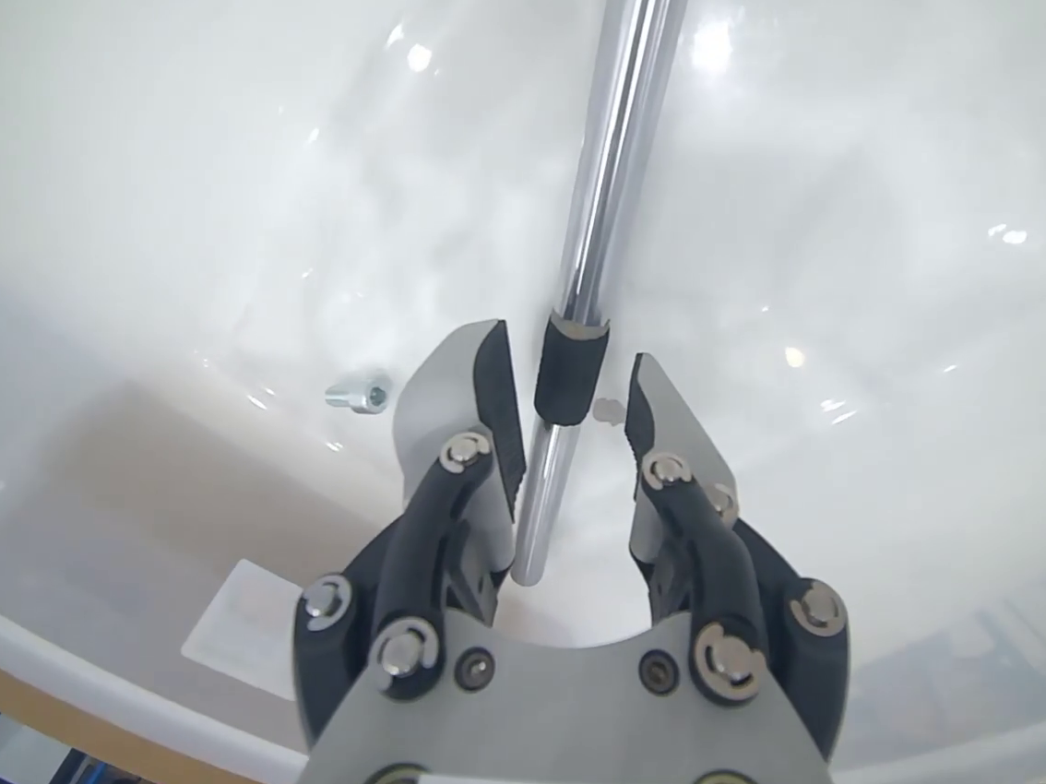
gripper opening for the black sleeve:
0.018 meters.
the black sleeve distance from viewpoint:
0.137 meters.
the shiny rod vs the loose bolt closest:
The shiny rod.
